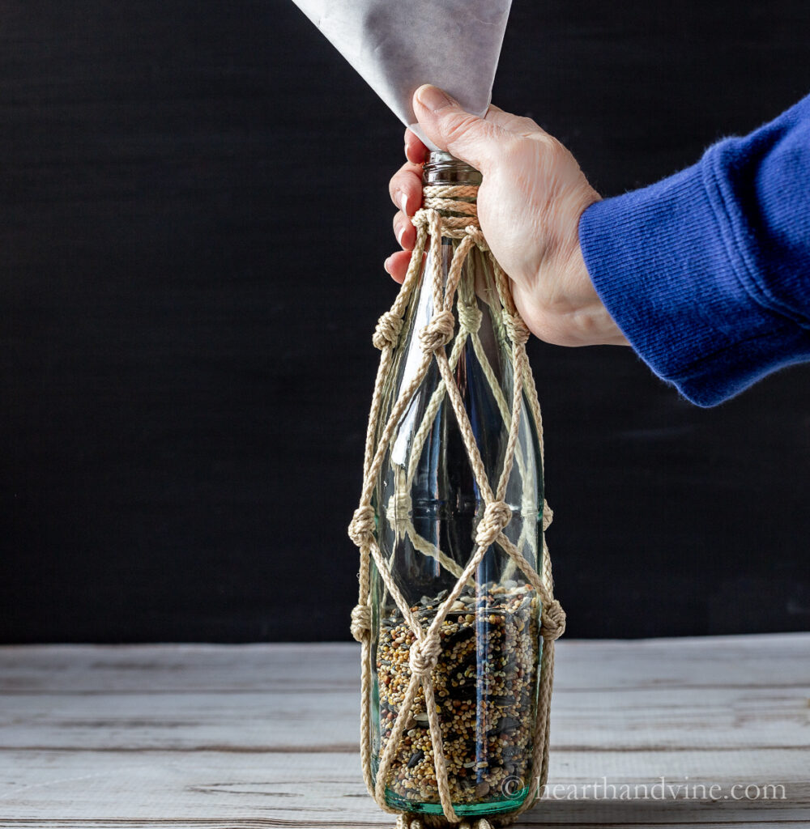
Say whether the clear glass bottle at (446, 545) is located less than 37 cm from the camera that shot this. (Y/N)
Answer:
N
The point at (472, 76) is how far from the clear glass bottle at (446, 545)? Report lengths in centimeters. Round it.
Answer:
20 cm
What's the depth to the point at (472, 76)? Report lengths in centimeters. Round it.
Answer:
62 cm
